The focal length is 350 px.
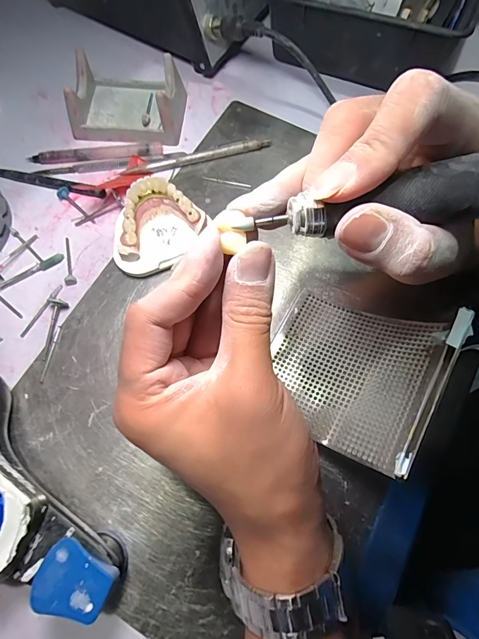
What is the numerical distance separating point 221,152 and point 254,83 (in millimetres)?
95

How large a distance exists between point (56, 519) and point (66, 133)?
12.80 inches

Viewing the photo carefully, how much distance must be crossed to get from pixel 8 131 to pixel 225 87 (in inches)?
8.48

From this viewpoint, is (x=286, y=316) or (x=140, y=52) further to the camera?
(x=140, y=52)

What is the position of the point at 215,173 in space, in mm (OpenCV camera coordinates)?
(-21, -131, 316)

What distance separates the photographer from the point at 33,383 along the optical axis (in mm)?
260

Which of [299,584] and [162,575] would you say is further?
[162,575]

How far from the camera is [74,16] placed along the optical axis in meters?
0.376

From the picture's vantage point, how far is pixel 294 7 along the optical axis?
302 millimetres

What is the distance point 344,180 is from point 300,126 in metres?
0.257

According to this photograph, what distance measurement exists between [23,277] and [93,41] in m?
0.274

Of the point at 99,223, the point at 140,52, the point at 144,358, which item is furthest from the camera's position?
the point at 140,52

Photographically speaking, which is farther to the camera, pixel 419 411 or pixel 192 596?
pixel 192 596

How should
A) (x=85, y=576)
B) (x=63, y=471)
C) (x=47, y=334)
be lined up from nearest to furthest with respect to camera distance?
1. (x=85, y=576)
2. (x=63, y=471)
3. (x=47, y=334)

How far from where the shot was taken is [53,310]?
0.276m

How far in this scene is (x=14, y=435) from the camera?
0.249 meters

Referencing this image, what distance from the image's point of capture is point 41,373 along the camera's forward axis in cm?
26.2

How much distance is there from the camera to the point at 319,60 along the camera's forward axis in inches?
13.32

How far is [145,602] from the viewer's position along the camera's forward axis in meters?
0.218

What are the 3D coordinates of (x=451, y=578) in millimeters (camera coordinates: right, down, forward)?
(202, 246, 333)

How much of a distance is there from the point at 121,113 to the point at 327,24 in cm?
20.0

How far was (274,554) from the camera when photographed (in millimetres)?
139

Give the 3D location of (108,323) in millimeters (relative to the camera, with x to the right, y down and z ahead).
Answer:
(-102, 3, 274)
